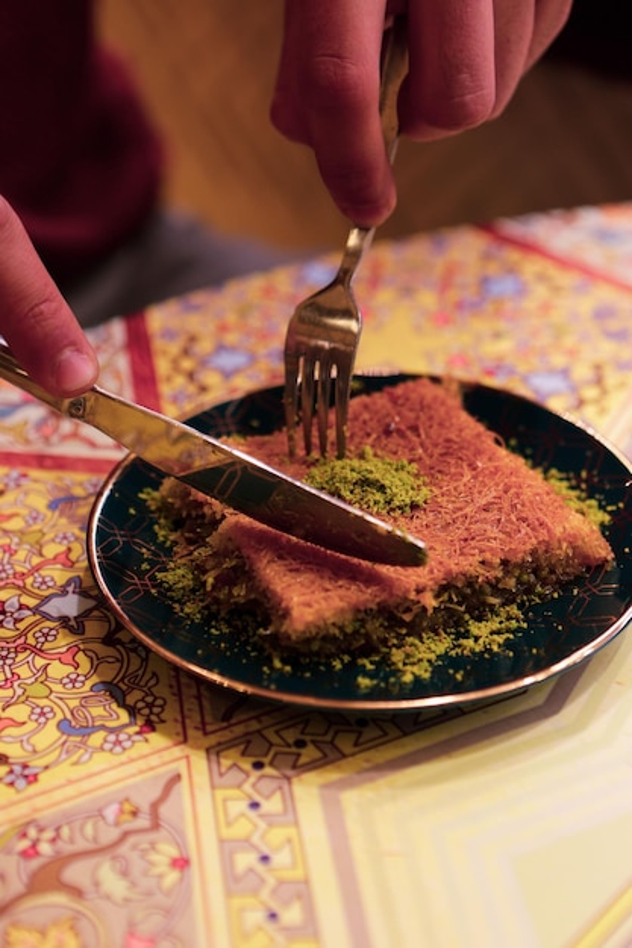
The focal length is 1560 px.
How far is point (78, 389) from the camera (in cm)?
41.2
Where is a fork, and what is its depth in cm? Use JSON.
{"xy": [335, 302], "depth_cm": 47.9}
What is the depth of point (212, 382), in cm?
57.1
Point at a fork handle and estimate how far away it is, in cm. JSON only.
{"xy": [390, 134], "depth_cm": 48.7}
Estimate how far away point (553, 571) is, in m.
0.442
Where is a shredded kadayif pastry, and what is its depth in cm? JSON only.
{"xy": [446, 511], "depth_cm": 44.2}
